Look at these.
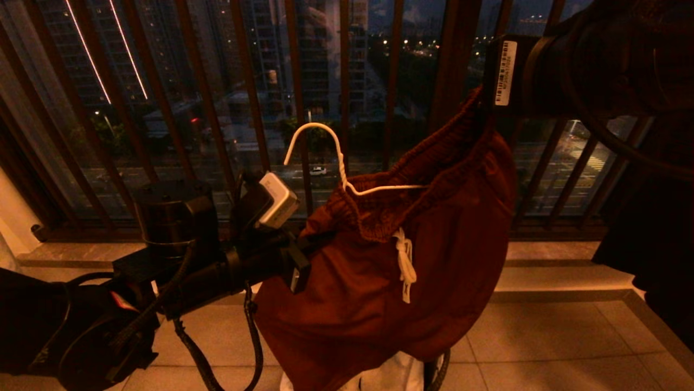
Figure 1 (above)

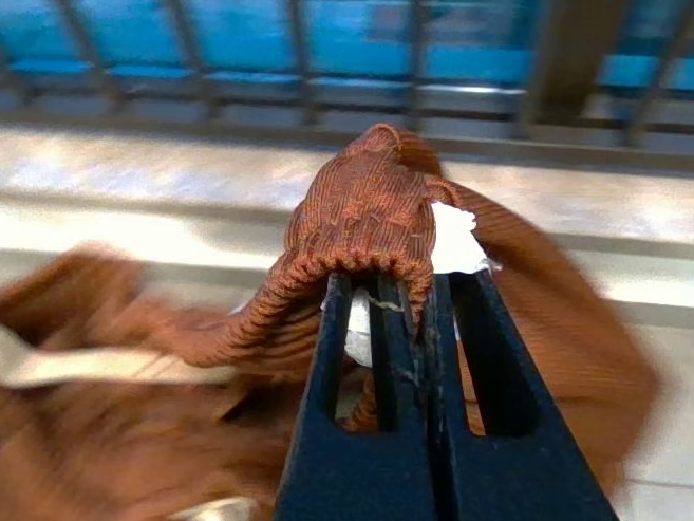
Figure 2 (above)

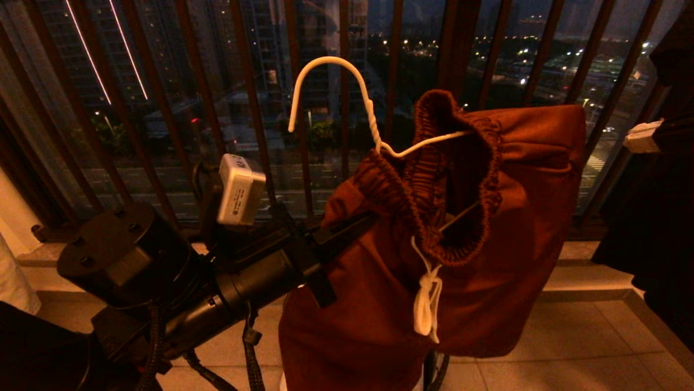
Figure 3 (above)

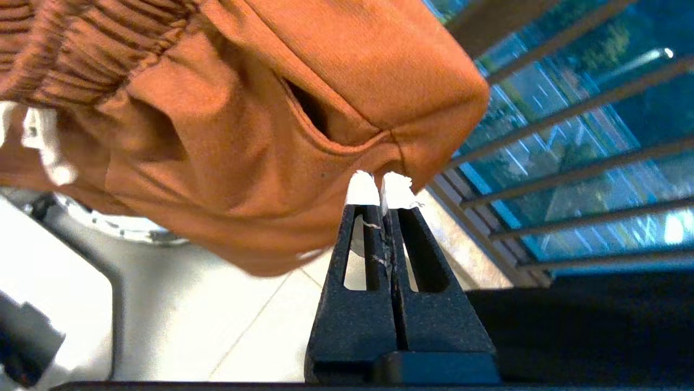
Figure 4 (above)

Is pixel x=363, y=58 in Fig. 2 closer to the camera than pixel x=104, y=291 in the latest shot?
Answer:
No
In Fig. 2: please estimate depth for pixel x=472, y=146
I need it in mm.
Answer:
799 millimetres
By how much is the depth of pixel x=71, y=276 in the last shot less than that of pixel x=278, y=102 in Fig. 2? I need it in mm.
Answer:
290 millimetres
